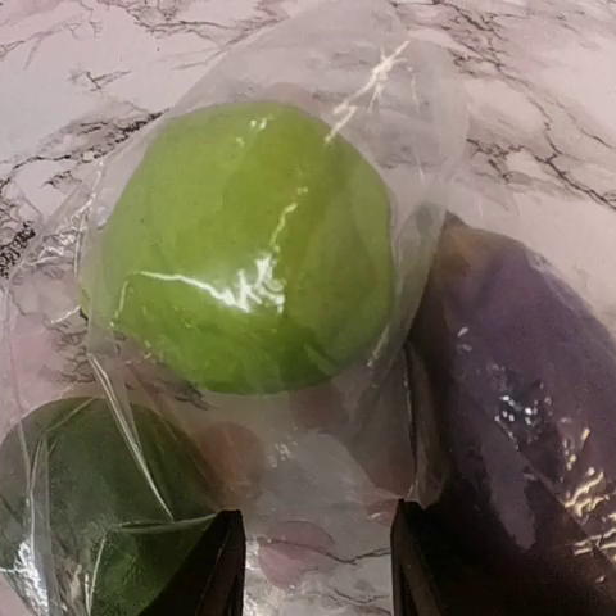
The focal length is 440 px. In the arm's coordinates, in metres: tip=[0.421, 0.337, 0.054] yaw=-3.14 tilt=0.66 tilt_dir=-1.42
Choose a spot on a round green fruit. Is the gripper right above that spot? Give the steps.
Round green fruit: pixel (248, 244)
Where the gripper would land: (330, 490)
Offset right in the picture: about -0.014 m
Offset up in the picture: about 0.064 m
Picture right, in the arm's axes = (cos(yaw), sin(yaw)) = (cos(-3.14), sin(-3.14)) = (-1.000, -0.002)
Picture up, in the arm's axes = (-sin(yaw), cos(yaw)) = (0.002, -1.000)
Move = offset right * picture right + offset up * picture up = -0.014 * (-1.000, -0.002) + 0.064 * (0.002, -1.000) = (0.014, -0.064) m
Target = tip + move = (0.421, 0.337) + (0.014, -0.064) = (0.435, 0.273) m
Distance to move = sqrt(0.014^2 + (-0.064)^2) = 0.066 m
Lined up (within 0.02 m)? 0.066 >= 0.02, so no
